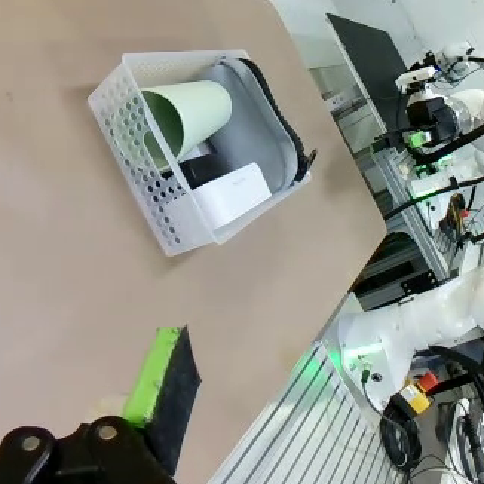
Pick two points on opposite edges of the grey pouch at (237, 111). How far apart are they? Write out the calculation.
Physical size ≈ 18.5 cm
Opposite edges: (211, 67), (283, 189)
Apparent size = sqrt((283 - 211)^2 + (189 - 67)^2) = 142 px
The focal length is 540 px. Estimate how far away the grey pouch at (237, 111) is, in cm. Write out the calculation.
Depth = focal length * physical size / apparent size = 540 * 18.5 / 142 = 70.4 cm
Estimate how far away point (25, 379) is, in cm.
35.2
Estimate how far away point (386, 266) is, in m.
2.271
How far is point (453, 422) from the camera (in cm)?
113.4
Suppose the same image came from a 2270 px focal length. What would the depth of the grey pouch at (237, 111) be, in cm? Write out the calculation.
Depth = focal length * physical size / apparent size = 2270 * 18.5 / 142 = 295.7 cm
